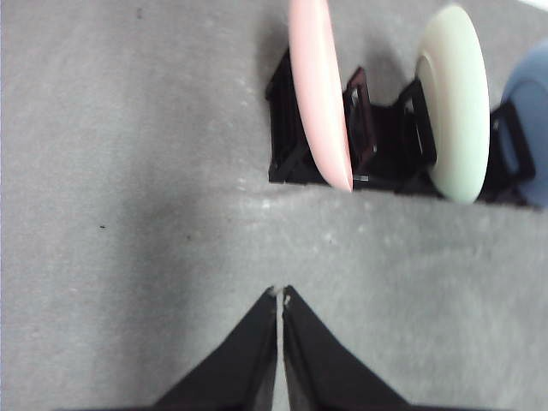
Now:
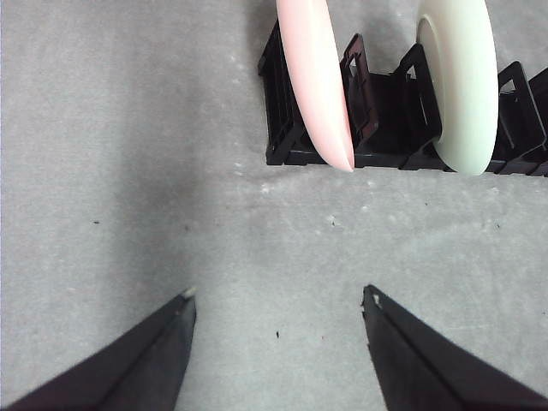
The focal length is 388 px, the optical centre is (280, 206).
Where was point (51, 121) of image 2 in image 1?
[67, 128]
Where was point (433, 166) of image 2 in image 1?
[427, 193]
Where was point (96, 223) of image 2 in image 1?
[102, 227]
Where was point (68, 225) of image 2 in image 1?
[75, 228]
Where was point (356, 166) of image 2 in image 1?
[354, 188]
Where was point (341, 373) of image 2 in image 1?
hidden
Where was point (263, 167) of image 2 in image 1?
[265, 184]
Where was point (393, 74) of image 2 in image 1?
[392, 106]
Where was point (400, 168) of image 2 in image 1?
[396, 192]
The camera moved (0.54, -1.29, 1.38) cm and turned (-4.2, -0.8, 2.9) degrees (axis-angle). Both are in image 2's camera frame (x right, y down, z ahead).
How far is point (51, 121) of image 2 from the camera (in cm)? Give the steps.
In image 1: (67, 128)
Lens distortion: small
Corrected for the turn = (67, 128) rotated by (4.2, 0.8, -2.9) degrees = (66, 110)
Parallax in x = 66 - 51 = 15 px
Pixels from centre = 66 - 280 = -214 px
Depth = (focal length * move right - pixels from centre * move ahead) / parallax = (388 * 0.54 - (-214) * 1.38) / 15 = (209.52 - (-295.32)) / 15 = 504.84 / 15 = 33.7 cm
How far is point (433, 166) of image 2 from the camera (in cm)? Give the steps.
In image 1: (427, 193)
Lens distortion: small
Corrected for the turn = (427, 193) rotated by (4.2, 0.8, -2.9) degrees = (433, 157)
Parallax in y = 157 - 166 = -9 px, too small to triangulate
Depth ≈ 44.8 cm
